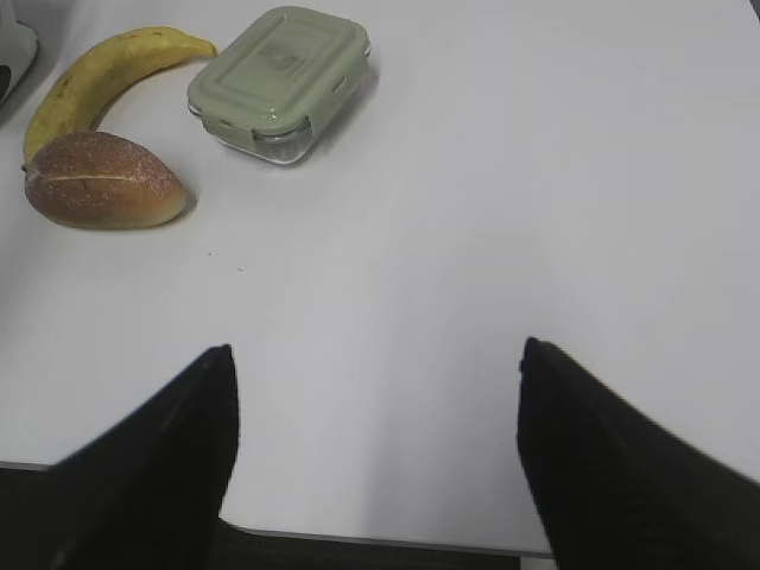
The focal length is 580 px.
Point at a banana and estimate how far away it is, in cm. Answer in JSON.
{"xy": [101, 71], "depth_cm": 49.5}
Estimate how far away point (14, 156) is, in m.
0.486
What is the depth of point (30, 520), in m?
0.065
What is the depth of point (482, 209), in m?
0.431
